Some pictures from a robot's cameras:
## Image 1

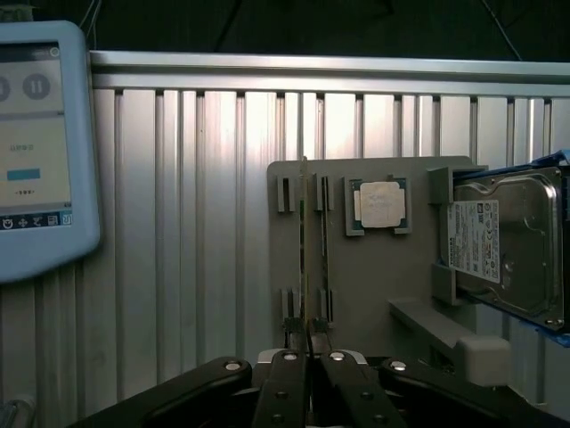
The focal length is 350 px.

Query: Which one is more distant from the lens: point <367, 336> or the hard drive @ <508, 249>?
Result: point <367, 336>
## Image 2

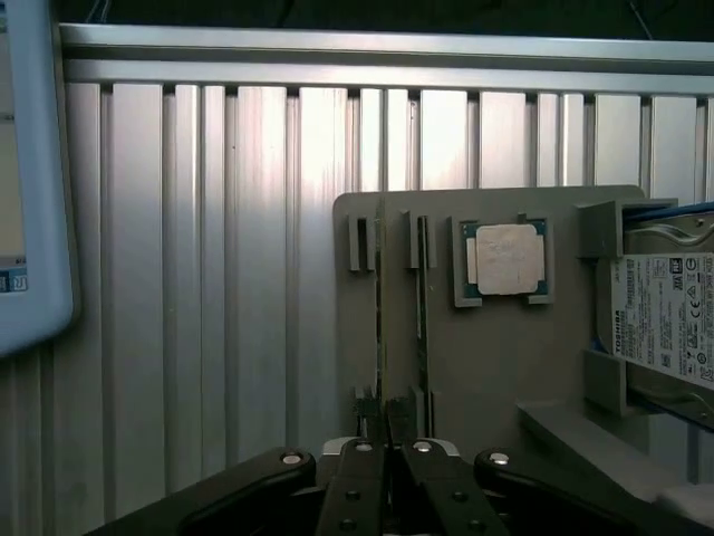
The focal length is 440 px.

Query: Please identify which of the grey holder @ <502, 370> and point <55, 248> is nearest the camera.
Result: point <55, 248>
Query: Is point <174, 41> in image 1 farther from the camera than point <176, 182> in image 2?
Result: yep
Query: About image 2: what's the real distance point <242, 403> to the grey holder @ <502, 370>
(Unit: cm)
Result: 17.1
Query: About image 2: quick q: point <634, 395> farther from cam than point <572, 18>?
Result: nope
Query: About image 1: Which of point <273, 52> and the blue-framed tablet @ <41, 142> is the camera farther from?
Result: point <273, 52>
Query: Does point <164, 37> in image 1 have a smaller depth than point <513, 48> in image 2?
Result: nope
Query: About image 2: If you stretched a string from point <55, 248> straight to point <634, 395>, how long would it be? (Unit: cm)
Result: 34.4
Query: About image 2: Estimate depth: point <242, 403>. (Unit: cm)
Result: 28.6
